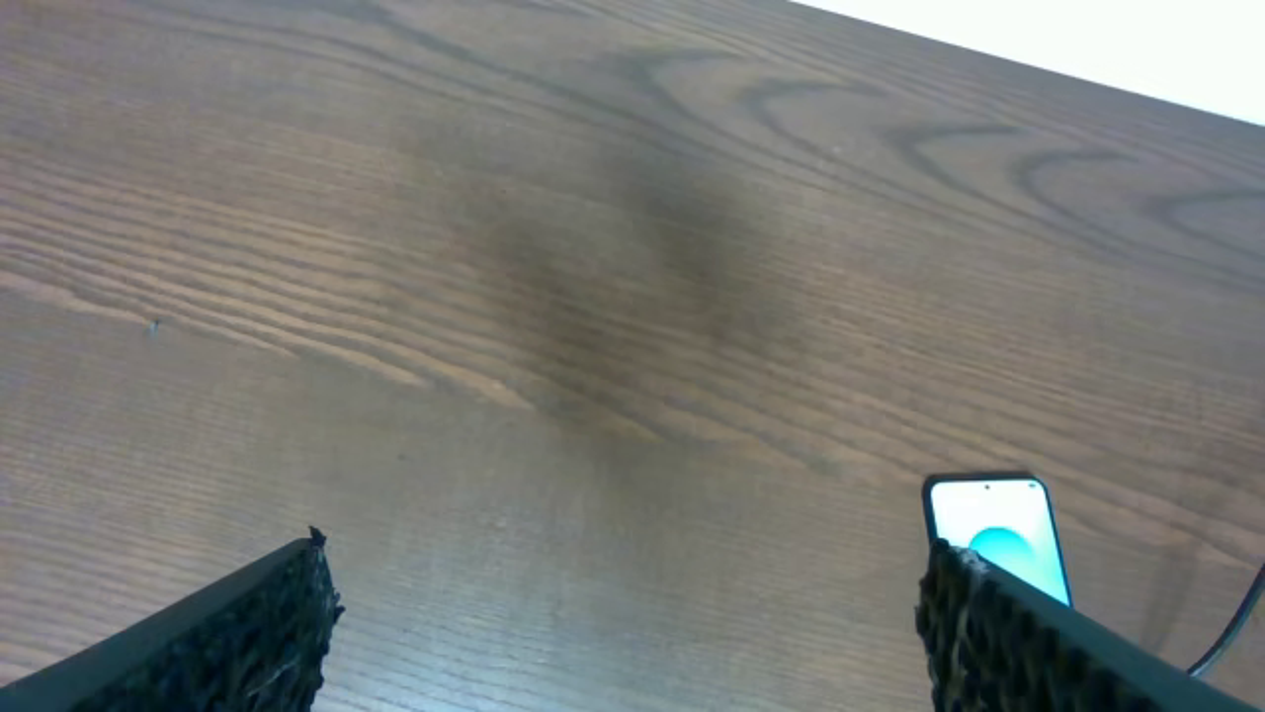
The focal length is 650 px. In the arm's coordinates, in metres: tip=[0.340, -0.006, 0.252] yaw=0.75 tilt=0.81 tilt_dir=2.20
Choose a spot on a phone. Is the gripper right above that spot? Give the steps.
Phone: pixel (991, 507)
Where the gripper would land: (568, 584)
Error right in the picture ≈ 0.242 m
Error up in the picture ≈ 0.044 m
Picture right, in the arm's axes = (cos(yaw), sin(yaw)) = (cos(0.75), sin(0.75)) = (0.732, 0.682)
Picture up, in the arm's axes = (-sin(yaw), cos(yaw)) = (-0.682, 0.732)
Move = error right · picture right + error up · picture up = 0.242 · (0.732, 0.682) + 0.044 · (-0.682, 0.732) = (0.147, 0.197) m
Goal = tip + move = (0.340, -0.006) + (0.147, 0.197) = (0.487, 0.191) m
Distance to move = √(0.147² + 0.197²) = 0.246 m
Lined up (within 0.02 m)? 0.246 ≥ 0.02, so no
